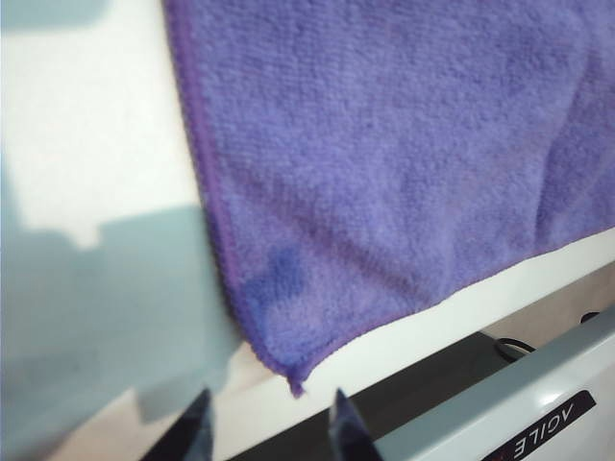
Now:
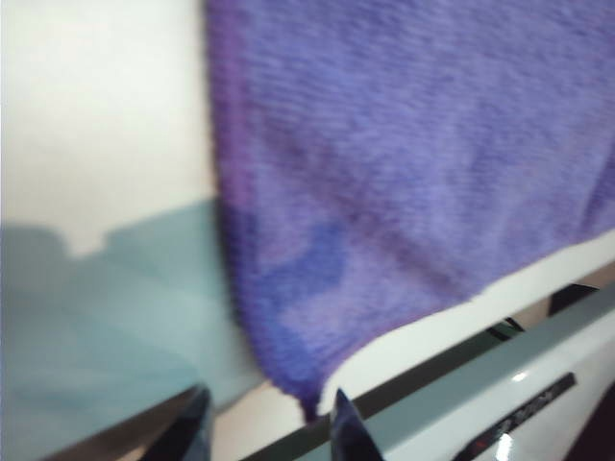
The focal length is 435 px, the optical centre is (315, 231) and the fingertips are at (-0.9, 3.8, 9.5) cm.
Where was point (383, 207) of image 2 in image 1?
[332, 222]
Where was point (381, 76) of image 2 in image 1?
[311, 128]
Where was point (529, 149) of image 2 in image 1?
[449, 172]
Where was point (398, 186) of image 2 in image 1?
[339, 205]
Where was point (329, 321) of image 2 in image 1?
[309, 320]
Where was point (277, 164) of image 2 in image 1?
[244, 194]
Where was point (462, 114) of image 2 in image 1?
[385, 150]
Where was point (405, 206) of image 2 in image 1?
[348, 220]
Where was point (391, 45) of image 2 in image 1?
[316, 107]
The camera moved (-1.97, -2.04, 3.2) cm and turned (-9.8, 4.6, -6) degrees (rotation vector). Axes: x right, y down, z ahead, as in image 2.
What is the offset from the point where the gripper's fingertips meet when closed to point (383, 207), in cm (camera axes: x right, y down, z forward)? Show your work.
In image 1: (332, 222)
Lens distortion: small
Without the rotation = (332, 222) rotated by (9.8, -4.6, 6) degrees = (302, 147)
Parallax in x = 302 - 383 = -81 px
Pixels from centre = 302 - 315 = -13 px
Depth = (focal length * move right - pixels from centre * move ahead) / parallax = (435 * (-1.97) - (-13) * 3.2) / (-81) = (-856.95 - (-41.6)) / (-81) = -815.35 / (-81) = 10.1 cm
Right of the camera = (x - centre x) * depth / focal length = (383 - 315) * 10.1 / 435 = 1.6 cm
Down from the camera = (y - centre y) * depth / focal length = (207 - 231) * 10.1 / 435 = -0.6 cm
From the fingertips = (right, down, depth) - fingertips = (1.6, -0.6, 10.1) - (-0.9, 3.8, 9.5) = (2.5, -4.4, 0.6) cm
Between the fingers? no
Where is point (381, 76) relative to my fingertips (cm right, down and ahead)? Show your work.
In image 1: (311, 128)
Lens distortion: small
Without the rotation = (311, 128) rotated by (9.8, -4.6, 6) degrees = (290, 43)
Parallax in x = 290 - 381 = -91 px
Pixels from centre = 290 - 315 = -25 px
Depth = (focal length * move right - pixels from centre * move ahead) / parallax = (435 * (-1.97) - (-25) * 3.2) / (-91) = (-856.95 - (-80)) / (-91) = -776.95 / (-91) = 8.5 cm
Right of the camera = (x - centre x) * depth / focal length = (381 - 315) * 8.5 / 435 = 1.3 cm
Down from the camera = (y - centre y) * depth / focal length = (76 - 231) * 8.5 / 435 = -3.0 cm
From the fingertips = (right, down, depth) - fingertips = (1.3, -3.0, 8.5) - (-0.9, 3.8, 9.5) = (2.2, -6.8, -1.0) cm
Between the fingers? no
